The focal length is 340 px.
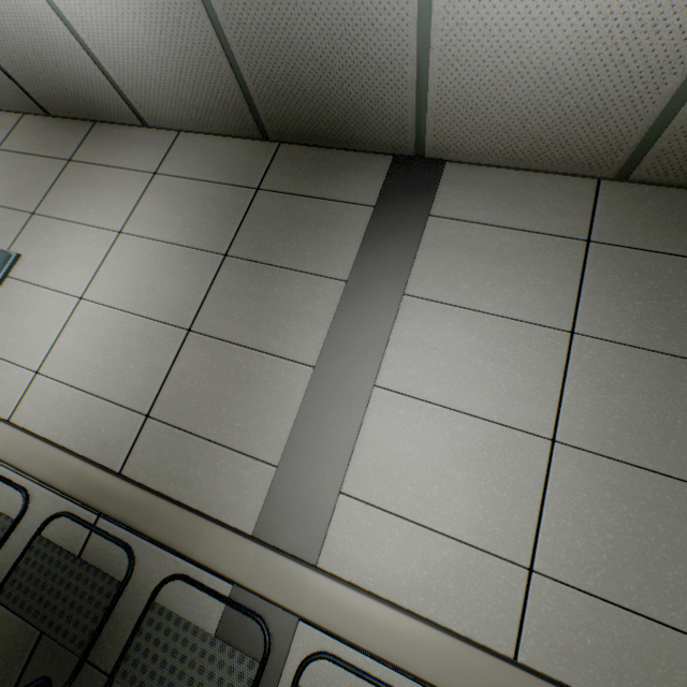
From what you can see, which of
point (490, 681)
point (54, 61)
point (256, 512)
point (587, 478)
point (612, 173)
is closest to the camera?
point (490, 681)

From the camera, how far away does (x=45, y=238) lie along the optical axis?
233 cm

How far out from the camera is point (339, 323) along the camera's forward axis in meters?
1.70

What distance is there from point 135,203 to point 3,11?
118cm

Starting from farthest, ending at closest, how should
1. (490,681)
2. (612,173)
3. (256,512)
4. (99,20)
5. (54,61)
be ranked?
(54,61)
(99,20)
(612,173)
(256,512)
(490,681)

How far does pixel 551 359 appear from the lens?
150 centimetres

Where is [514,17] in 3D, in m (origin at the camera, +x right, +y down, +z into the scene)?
(0.63, -1.19, 1.26)

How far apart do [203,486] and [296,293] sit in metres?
1.04

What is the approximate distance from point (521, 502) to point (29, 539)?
2250 millimetres

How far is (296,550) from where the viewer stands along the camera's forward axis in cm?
140

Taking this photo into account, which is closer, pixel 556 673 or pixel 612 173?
pixel 556 673

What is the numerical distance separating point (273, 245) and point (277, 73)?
86cm

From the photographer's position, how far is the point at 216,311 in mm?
1893

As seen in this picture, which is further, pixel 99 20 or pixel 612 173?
pixel 99 20

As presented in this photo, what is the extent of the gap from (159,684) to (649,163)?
2953mm

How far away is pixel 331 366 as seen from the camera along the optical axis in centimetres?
164

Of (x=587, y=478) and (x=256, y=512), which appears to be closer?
(x=587, y=478)

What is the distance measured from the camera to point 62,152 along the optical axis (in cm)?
262

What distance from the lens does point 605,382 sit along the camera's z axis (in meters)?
1.43

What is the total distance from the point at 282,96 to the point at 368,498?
2.11 meters

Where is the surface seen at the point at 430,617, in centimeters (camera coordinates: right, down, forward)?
(33, 102, 128)

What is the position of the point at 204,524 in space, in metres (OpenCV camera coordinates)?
(-0.60, 0.78, 1.48)

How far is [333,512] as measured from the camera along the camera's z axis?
4.73ft
